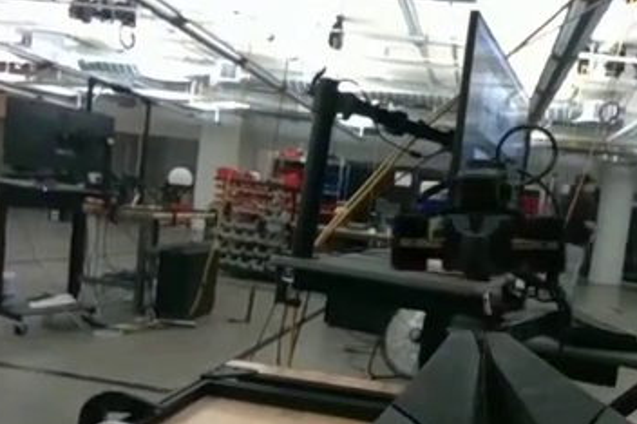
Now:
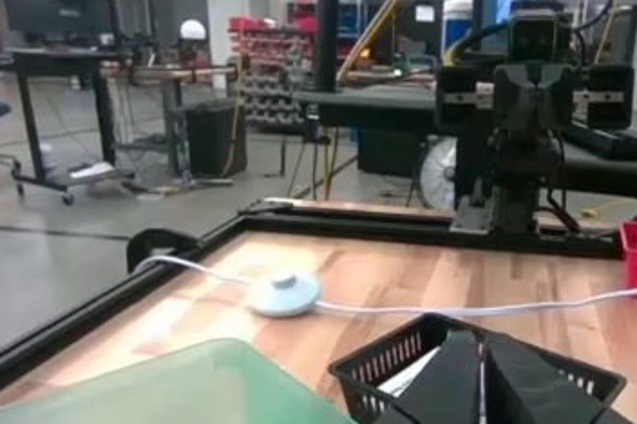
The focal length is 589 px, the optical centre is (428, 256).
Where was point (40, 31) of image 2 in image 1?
[32, 165]
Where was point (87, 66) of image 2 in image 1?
[71, 201]
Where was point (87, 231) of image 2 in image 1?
[34, 364]
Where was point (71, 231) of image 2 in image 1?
[16, 363]
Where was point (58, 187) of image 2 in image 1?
[13, 316]
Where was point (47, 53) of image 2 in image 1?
[35, 186]
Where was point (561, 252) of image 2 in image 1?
out of view
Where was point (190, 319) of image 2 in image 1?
out of view
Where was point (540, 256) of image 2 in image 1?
out of view
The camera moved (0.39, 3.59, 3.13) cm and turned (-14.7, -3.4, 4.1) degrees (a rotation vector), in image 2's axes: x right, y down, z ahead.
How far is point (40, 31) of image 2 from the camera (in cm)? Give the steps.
Same point in image 1: (32, 165)
Lens distortion: small
Corrected for the turn = (32, 165) rotated by (14.7, 3.4, -4.1) degrees = (45, 37)
Parallax in y = 37 − 31 = 6 px, too small to triangulate
Depth ≈ 349.6 cm
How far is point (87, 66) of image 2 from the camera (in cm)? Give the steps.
Same point in image 1: (71, 201)
Lens distortion: small
Corrected for the turn = (71, 201) rotated by (14.7, 3.4, -4.1) degrees = (92, 72)
Parallax in y = 72 − 66 = 6 px, too small to triangulate
Depth ≈ 354.2 cm
